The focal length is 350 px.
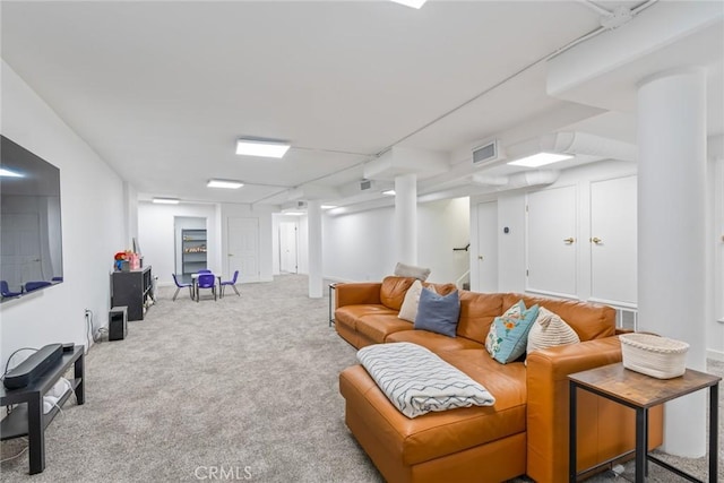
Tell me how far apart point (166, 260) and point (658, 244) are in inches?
424

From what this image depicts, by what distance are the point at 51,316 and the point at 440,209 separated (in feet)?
23.4

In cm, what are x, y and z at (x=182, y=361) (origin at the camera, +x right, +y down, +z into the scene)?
(-194, 129, 373)

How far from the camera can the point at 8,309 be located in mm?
2256

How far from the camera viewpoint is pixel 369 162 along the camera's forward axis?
5.10 meters

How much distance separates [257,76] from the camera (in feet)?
8.22

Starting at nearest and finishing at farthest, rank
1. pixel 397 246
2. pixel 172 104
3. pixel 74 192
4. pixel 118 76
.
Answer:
1. pixel 118 76
2. pixel 172 104
3. pixel 74 192
4. pixel 397 246

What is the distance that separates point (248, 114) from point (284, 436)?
2.72 metres

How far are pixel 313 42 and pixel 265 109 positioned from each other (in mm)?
1194

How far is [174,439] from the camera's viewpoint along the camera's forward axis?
7.38 feet

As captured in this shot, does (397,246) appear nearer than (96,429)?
No

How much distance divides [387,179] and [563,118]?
2.55 meters

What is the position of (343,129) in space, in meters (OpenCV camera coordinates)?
(-0.20, -1.20, 3.71)

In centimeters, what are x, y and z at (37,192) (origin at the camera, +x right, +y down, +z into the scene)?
(-235, -35, 251)

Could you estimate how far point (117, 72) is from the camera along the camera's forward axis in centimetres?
243

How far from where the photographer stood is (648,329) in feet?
6.61

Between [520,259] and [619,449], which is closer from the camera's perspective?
[619,449]

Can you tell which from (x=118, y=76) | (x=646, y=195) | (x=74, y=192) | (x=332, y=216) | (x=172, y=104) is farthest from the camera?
(x=332, y=216)

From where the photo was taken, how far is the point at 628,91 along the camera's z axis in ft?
7.05

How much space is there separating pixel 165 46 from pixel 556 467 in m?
3.17

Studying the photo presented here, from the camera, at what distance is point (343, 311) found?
427cm

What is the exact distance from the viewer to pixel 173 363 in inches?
144

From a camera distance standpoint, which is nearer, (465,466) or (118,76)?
(465,466)
